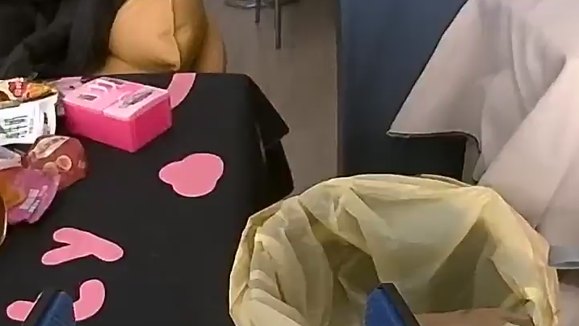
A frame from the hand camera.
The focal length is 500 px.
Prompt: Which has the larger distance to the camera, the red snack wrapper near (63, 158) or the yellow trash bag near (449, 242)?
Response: The red snack wrapper

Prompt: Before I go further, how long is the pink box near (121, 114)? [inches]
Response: About 5.1 inches

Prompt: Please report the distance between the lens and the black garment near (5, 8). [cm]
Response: About 81.6 centimeters

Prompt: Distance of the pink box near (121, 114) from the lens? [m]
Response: About 0.515 meters

